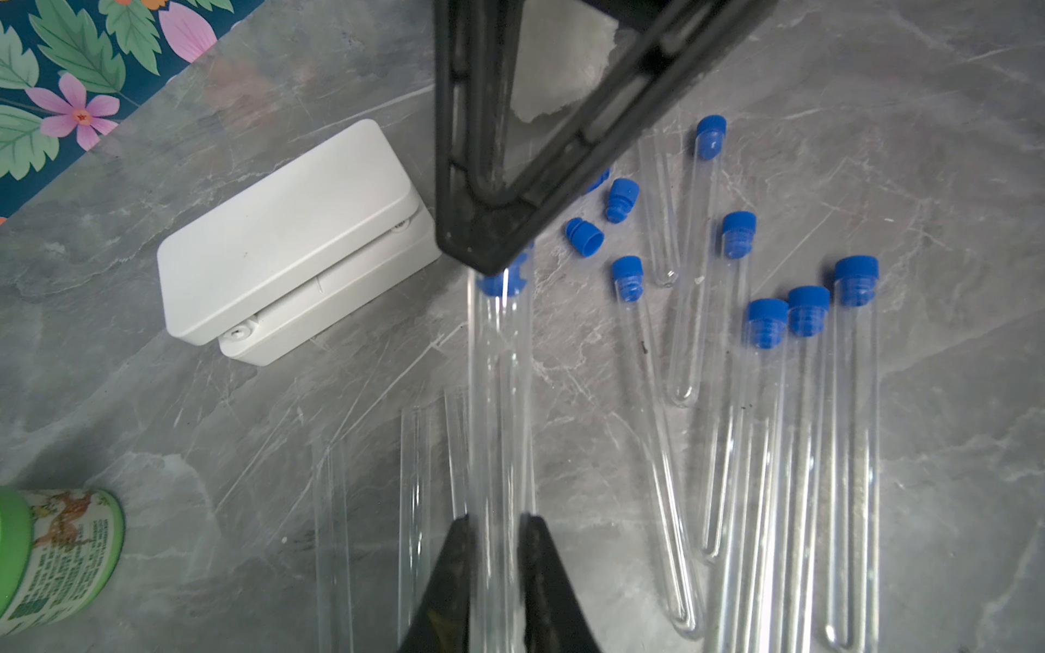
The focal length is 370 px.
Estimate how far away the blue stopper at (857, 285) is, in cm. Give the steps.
Physical size ≈ 2.3 cm
Edges: (856, 256), (858, 306)
Apparent size = √((858 - 856)² + (306 - 256)²) = 50 px
Distance = focal length × physical size / apparent size = 370 × 2.3 / 50 = 17.0 cm
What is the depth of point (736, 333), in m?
0.185
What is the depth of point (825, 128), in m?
0.212
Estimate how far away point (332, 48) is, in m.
0.325
